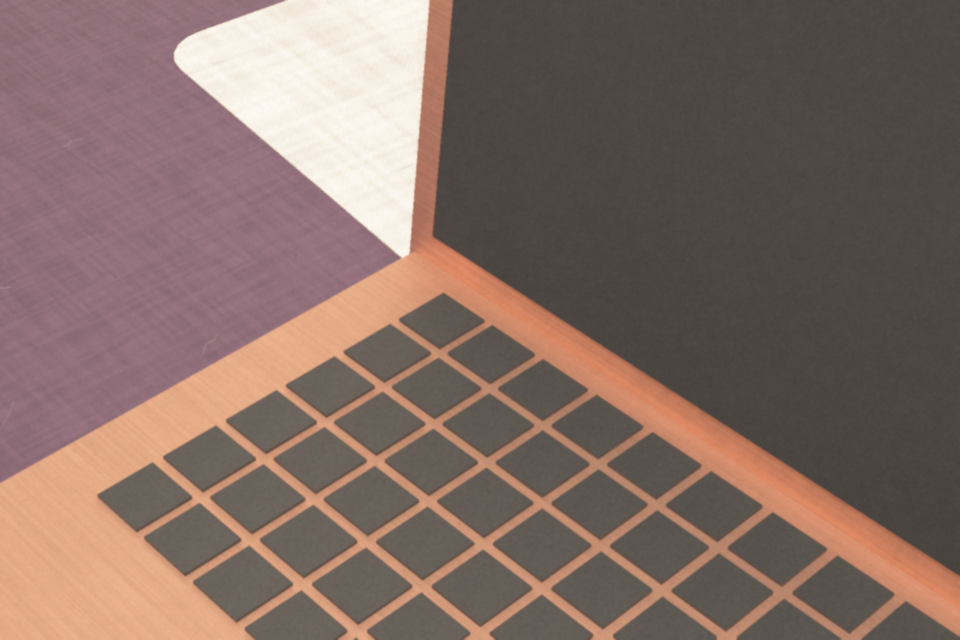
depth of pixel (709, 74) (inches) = 15.9
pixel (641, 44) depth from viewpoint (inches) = 16.4
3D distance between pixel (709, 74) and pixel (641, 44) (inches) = 0.8
